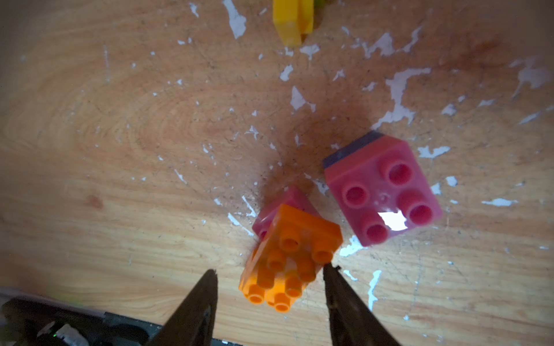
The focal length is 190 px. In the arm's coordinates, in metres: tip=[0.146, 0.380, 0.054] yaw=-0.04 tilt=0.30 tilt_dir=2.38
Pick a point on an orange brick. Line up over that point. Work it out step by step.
Orange brick: at (303, 240)
Where the gripper would land: (272, 279)
Error right in the image ≈ 0.013 m
Error up in the image ≈ 0.022 m
Image right, in the arm's axes = (cos(yaw), sin(yaw)) = (cos(-0.04), sin(-0.04)) = (0.999, -0.040)
Image up, in the arm's axes = (-sin(yaw), cos(yaw)) = (0.040, 0.999)
Move = error right × image right + error up × image up = 0.013 × (0.999, -0.040) + 0.022 × (0.040, 0.999) = (0.014, 0.021) m
Goal = tip + move = (0.146, 0.380) + (0.014, 0.021) = (0.160, 0.401) m
Length of the move = √(0.014² + 0.021²) = 0.025 m
Lined up before moving (within 0.02 m)? 0.025 ≥ 0.02, so no
